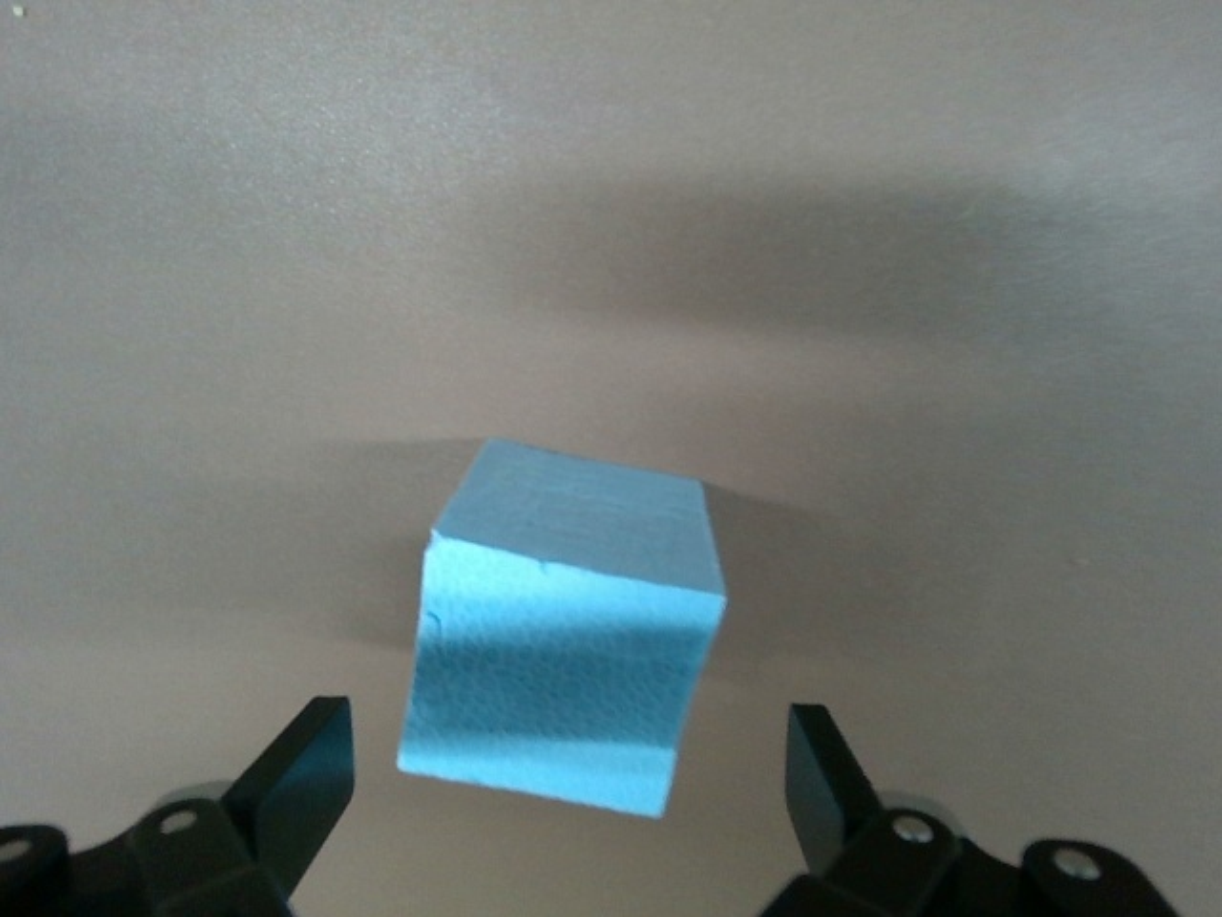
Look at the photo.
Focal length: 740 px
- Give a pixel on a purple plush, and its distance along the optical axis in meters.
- There isn't a purple plush in this view.
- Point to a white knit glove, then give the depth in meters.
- I can't tell, because I don't see any white knit glove.
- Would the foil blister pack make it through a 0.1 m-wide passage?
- I can't spot any foil blister pack.
